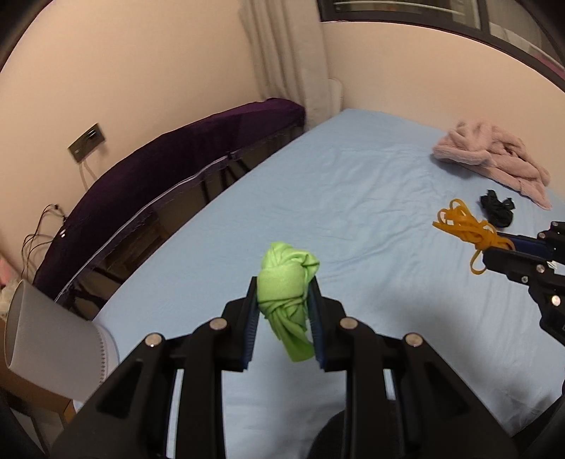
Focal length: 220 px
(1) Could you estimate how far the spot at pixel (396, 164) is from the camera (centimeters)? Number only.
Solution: 59.4
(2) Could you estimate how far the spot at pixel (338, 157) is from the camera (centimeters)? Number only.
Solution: 66.6
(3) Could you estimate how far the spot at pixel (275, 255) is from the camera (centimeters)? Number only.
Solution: 11.0
